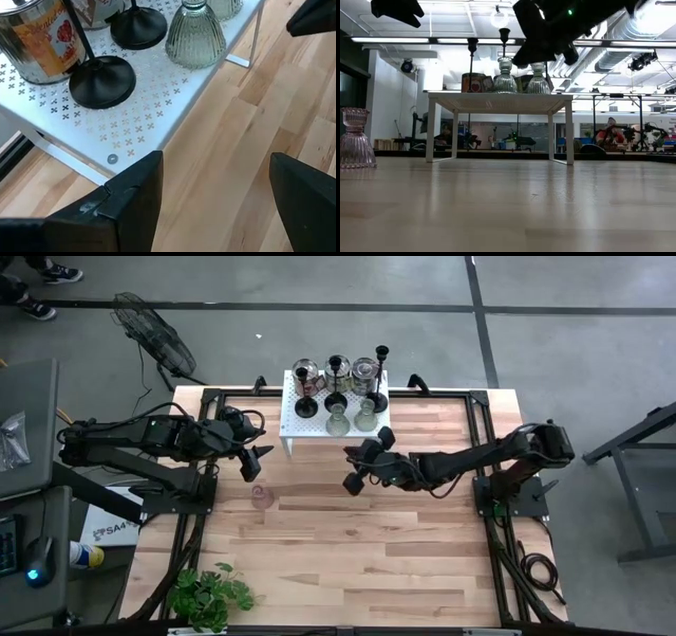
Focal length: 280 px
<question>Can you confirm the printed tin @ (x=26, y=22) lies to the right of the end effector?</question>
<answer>no</answer>
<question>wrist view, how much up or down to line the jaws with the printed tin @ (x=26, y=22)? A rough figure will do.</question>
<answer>56 mm up</answer>
